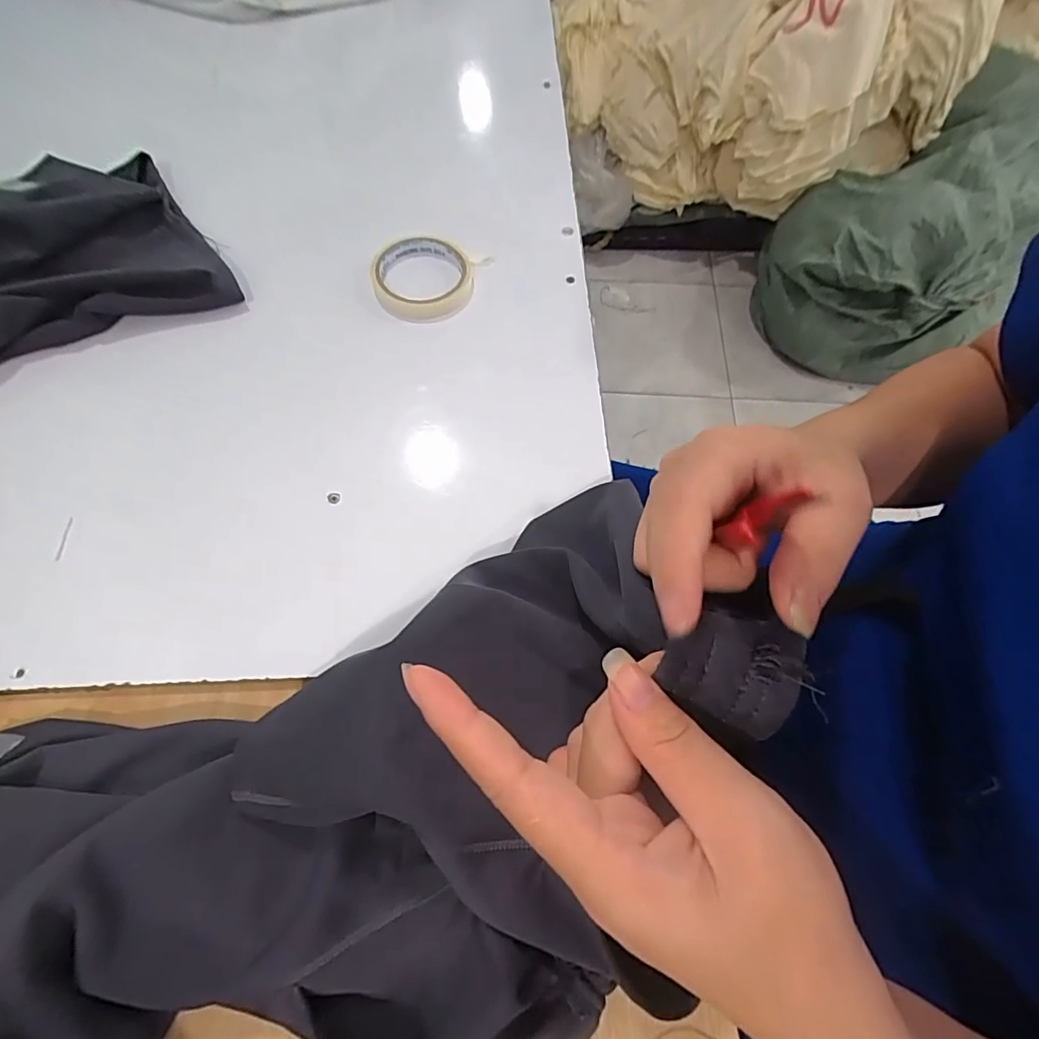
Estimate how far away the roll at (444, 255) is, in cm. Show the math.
Opposite edges: (372, 263), (490, 262)
Actual size ~ 10.9 cm
Size in pixels = sqrt((490 - 372)**2 + (263 - 262)**2) = 118 px
Focal length ~ 530 px
Distance = focal length * actual size / size in pixels = 530 * 10.9 / 118 = 49.0 cm
